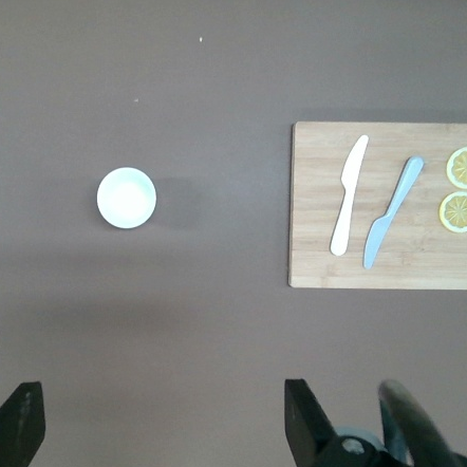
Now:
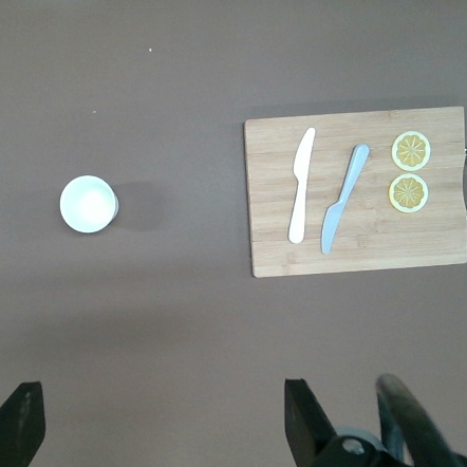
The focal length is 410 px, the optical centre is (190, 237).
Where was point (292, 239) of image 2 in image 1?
[333, 250]
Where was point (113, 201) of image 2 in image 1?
[153, 197]
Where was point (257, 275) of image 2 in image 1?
[293, 285]
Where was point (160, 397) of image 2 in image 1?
[181, 403]
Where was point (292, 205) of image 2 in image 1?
[336, 215]
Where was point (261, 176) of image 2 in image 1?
[307, 182]
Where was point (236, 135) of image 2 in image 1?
[284, 137]
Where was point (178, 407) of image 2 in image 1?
[198, 414]
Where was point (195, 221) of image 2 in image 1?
[234, 223]
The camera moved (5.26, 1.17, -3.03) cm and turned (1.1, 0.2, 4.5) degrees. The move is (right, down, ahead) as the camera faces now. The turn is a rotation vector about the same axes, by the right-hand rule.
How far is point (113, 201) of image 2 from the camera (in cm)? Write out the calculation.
Same point in image 1: (153, 197)
Lens distortion: small
Corrected for the turn = (153, 197) rotated by (-1.1, -0.2, -4.5) degrees = (149, 208)
Shift in x = 149 − 113 = 36 px
Pixels from centre = 149 − 190 = -41 px
Depth = (focal length × move right − pixels from centre × move ahead) / shift = (410 × 5.26 − (-41) × (-3.03)) / 36 = (2156.6 − 124.23) / 36 = 2032.37 / 36 = 56.5 cm
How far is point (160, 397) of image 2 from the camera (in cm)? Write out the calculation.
Same point in image 1: (181, 403)
Lens distortion: small
Corrected for the turn = (181, 403) rotated by (-1.1, -0.2, -4.5) degrees = (193, 412)
Shift in x = 193 − 160 = 33 px
Pixels from centre = 193 − 190 = 3 px
Depth = (focal length × move right − pixels from centre × move ahead) / shift = (410 × 5.26 − 3 × (-3.03)) / 33 = (2156.6 − (-9.09)) / 33 = 2165.69 / 33 = 65.6 cm
